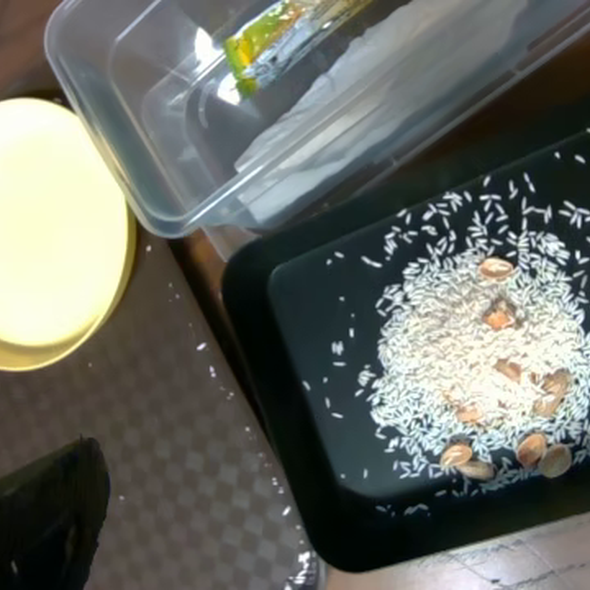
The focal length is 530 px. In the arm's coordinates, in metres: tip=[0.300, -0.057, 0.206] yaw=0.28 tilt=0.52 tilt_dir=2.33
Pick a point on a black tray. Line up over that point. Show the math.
Black tray: pixel (285, 317)
Where the gripper would land: (460, 366)
Error right in the picture ≈ -0.106 m
Error up in the picture ≈ 0.026 m
Picture right, in the arm's axes = (cos(yaw), sin(yaw)) = (cos(0.28), sin(0.28)) = (0.961, 0.276)
Picture up, in the arm's axes = (-sin(yaw), cos(yaw)) = (-0.276, 0.961)
Move = error right · picture right + error up · picture up = -0.106 · (0.961, 0.276) + 0.026 · (-0.276, 0.961) = (-0.109, -0.004) m
Target = tip + move = (0.300, -0.057) + (-0.109, -0.004) = (0.191, -0.061) m
Distance to move = √((-0.109)² + (-0.004)²) = 0.109 m
Lined up before moving (within 0.02 m)? 0.109 ≥ 0.02, so no
